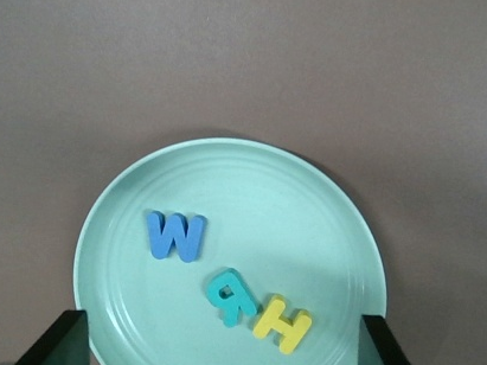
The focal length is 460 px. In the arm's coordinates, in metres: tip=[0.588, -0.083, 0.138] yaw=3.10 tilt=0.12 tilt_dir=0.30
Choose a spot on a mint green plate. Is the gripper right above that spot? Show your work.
Mint green plate: at (282, 226)
Where the gripper would land: (261, 231)
Gap right in the picture ~ 0.014 m
Gap up in the picture ~ 0.004 m
Picture right, in the arm's axes = (cos(yaw), sin(yaw)) = (cos(3.10), sin(3.10)) = (-0.999, 0.042)
Picture up, in the arm's axes = (-sin(yaw), cos(yaw)) = (-0.042, -0.999)
Move = gap right * picture right + gap up * picture up = 0.014 * (-0.999, 0.042) + 0.004 * (-0.042, -0.999) = (-0.014, -0.003) m
New position = tip + move = (0.588, -0.083) + (-0.014, -0.003) = (0.574, -0.086) m
Length of the move = sqrt((-0.014)**2 + (-0.003)**2) = 0.014 m
Lined up (within 0.02 m)? 0.014 < 0.02, so yes
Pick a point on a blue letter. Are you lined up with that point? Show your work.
Blue letter: at (170, 232)
Where the gripper would land: (261, 231)
Gap right in the picture ~ -0.061 m
Gap up in the picture ~ 0.000 m
Picture right, in the arm's axes = (cos(yaw), sin(yaw)) = (cos(3.10), sin(3.10)) = (-0.999, 0.042)
Picture up, in the arm's axes = (-sin(yaw), cos(yaw)) = (-0.042, -0.999)
Move = gap right * picture right + gap up * picture up = -0.061 * (-0.999, 0.042) + 0.000 * (-0.042, -0.999) = (0.061, -0.003) m
New position = tip + move = (0.588, -0.083) + (0.061, -0.003) = (0.649, -0.086) m
Length of the move = sqrt(0.061**2 + (-0.003)**2) = 0.061 m
Lined up (within 0.02 m)? 0.061 >= 0.02, so no
